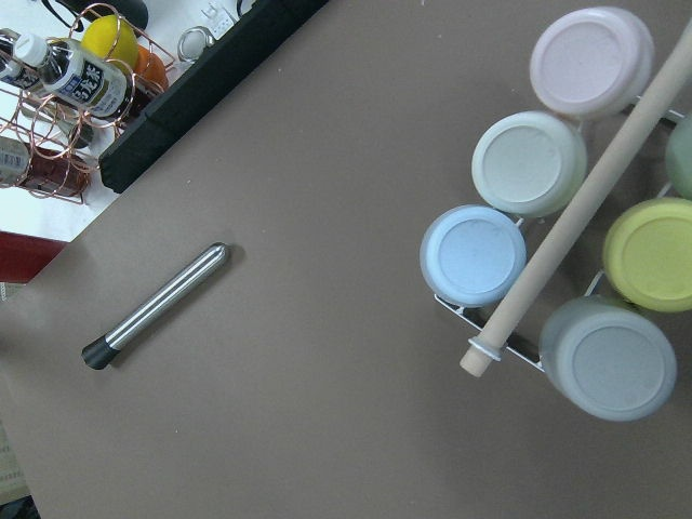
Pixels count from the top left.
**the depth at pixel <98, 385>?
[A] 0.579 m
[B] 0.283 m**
A

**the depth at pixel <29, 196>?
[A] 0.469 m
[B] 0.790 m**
B

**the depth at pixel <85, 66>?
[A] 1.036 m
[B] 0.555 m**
B

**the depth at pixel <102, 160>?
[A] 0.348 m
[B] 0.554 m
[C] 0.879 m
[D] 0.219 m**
B

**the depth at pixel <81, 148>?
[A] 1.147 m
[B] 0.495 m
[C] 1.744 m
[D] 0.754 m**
D

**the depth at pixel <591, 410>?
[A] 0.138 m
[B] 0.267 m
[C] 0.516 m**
B

